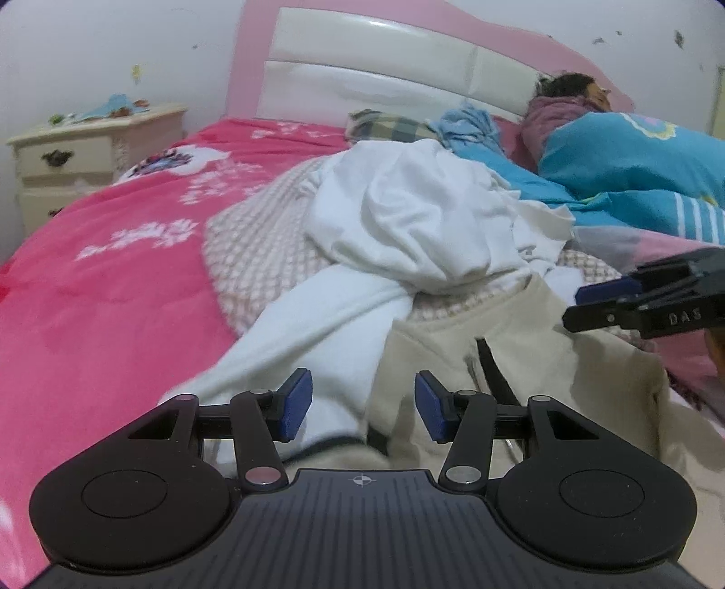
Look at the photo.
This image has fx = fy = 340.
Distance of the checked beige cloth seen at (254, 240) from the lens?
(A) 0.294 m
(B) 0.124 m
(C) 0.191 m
A
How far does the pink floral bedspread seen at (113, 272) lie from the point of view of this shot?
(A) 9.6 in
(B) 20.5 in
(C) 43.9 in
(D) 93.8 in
A
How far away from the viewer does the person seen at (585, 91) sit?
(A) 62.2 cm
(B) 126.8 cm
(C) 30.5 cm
A
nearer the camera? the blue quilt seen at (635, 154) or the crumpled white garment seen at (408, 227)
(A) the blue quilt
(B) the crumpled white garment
B
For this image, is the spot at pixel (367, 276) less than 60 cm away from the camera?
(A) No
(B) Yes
B
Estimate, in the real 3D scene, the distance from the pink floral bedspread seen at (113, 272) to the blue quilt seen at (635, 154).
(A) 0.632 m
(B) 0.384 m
A
